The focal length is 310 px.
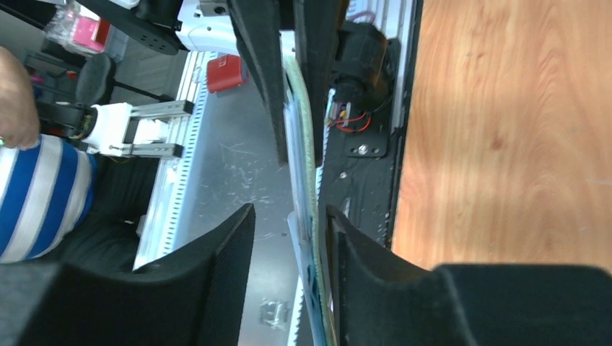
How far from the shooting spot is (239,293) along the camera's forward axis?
0.367 ft

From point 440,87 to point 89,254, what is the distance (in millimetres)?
917

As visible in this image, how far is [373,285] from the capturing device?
0.06 meters

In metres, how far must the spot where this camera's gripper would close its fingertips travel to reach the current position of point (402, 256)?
0.32

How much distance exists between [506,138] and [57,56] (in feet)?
12.57

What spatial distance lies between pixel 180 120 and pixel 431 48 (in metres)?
0.59

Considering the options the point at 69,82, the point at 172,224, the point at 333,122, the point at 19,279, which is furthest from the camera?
the point at 69,82

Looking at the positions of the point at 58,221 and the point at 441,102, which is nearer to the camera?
the point at 441,102

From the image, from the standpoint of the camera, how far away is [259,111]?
0.63 metres

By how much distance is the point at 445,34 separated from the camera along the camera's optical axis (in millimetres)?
458

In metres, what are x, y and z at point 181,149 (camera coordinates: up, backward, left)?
(0.051, -0.730, 0.287)

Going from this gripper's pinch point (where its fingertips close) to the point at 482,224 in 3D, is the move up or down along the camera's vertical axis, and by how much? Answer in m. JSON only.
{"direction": "down", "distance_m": 0.046}

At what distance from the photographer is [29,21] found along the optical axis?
299.2cm

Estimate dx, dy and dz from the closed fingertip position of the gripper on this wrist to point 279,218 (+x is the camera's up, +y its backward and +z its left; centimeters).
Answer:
(-6.3, -38.8, 3.5)

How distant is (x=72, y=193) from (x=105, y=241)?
16.9 centimetres

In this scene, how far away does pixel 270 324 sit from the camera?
0.50 metres

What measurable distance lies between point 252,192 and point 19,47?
3.87 meters

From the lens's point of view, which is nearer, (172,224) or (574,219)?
(574,219)

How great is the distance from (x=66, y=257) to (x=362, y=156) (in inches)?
33.69

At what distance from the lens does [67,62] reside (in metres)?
2.88

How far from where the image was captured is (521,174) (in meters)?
0.37

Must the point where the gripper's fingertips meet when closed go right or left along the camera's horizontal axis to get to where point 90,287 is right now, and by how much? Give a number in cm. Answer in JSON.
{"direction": "left", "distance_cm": 2.1}

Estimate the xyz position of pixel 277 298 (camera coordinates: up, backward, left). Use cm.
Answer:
(-20.6, -50.3, 4.2)

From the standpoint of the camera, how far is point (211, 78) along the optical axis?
69.2cm

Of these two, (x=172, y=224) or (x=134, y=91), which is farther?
(x=134, y=91)

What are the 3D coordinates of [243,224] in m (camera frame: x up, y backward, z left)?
(-0.020, -0.118, 0.023)

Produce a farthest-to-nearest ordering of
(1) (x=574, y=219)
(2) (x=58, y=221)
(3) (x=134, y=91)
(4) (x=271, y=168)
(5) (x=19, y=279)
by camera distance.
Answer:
(3) (x=134, y=91), (2) (x=58, y=221), (4) (x=271, y=168), (1) (x=574, y=219), (5) (x=19, y=279)
